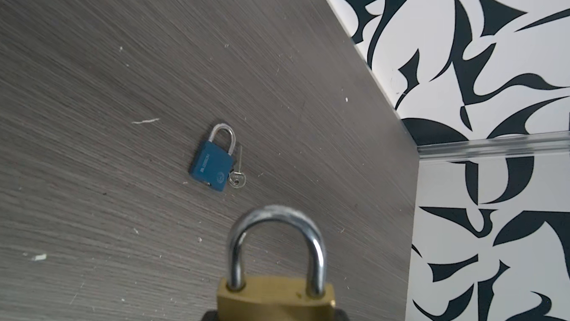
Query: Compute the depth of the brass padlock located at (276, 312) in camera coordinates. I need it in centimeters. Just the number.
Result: 8.3
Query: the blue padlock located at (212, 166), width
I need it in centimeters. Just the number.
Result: 3.7
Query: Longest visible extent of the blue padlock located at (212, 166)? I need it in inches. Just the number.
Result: 2.5
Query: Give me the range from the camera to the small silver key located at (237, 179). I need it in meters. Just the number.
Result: 0.312
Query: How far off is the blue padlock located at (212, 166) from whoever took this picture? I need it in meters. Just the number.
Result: 0.273
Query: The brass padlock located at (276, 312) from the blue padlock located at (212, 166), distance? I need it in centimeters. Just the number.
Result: 20.3
